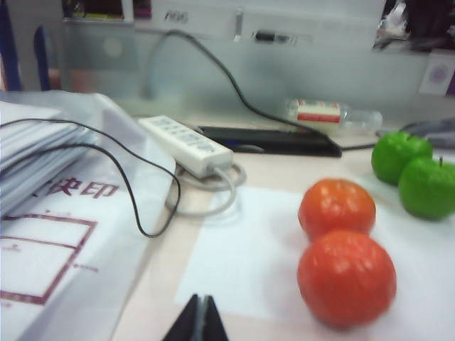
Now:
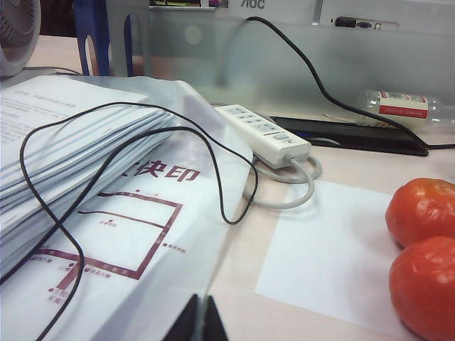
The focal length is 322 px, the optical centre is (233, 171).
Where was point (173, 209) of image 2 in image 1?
[87, 227]
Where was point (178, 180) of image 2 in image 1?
[94, 197]
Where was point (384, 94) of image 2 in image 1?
[302, 102]
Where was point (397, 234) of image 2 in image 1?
[307, 231]
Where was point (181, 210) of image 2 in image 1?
[96, 228]
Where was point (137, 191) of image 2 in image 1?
[47, 212]
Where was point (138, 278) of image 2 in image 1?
[43, 304]
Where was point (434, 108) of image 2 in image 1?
[345, 113]
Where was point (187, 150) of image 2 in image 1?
[106, 165]
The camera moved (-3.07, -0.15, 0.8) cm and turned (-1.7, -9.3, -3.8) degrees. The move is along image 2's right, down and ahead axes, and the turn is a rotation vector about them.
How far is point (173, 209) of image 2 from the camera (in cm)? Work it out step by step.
In image 1: (87, 227)
Lens distortion: small
With the camera's turn undone = (87, 227) rotated by (1.7, 9.3, 3.8) degrees = (144, 207)
Shift in x = 144 - 173 = -29 px
Pixels from centre = 144 - 233 = -89 px
Depth = (focal length * move right - pixels from centre * move ahead) / shift = (322 * (-3.07) - (-89) * 0.8) / (-29) = (-988.54 - (-71.2)) / (-29) = -917.34 / (-29) = 31.6 cm
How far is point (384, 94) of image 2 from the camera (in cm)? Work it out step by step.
In image 1: (302, 102)
Lens distortion: small
With the camera's turn undone = (302, 102) rotated by (1.7, 9.3, 3.8) degrees = (365, 95)
Shift in x = 365 - 384 = -19 px
Pixels from centre = 365 - 233 = 132 px
Depth = (focal length * move right - pixels from centre * move ahead) / shift = (322 * (-3.07) - 132 * 0.8) / (-19) = (-988.54 - 105.6) / (-19) = -1094.14 / (-19) = 57.6 cm
